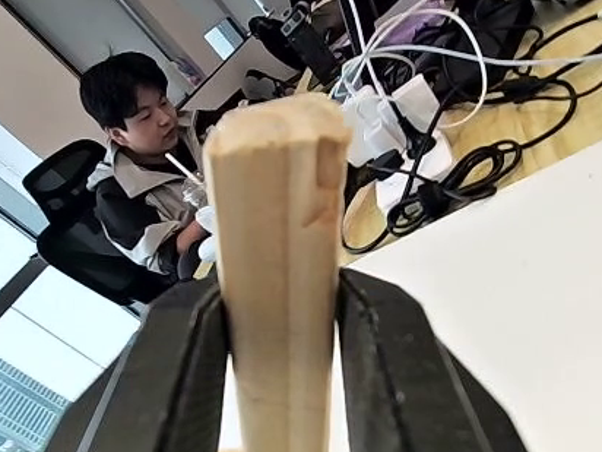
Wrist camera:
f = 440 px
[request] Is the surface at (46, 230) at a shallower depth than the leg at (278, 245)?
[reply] No
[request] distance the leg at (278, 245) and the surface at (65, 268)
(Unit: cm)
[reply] About 138 centimetres.
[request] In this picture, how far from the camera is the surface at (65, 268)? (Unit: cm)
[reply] Its depth is about 127 centimetres.
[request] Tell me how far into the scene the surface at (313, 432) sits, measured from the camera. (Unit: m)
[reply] Its depth is about 0.10 metres.
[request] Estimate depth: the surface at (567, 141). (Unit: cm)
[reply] I'd say 40 centimetres.
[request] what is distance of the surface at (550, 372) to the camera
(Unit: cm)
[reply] Close to 25 centimetres.
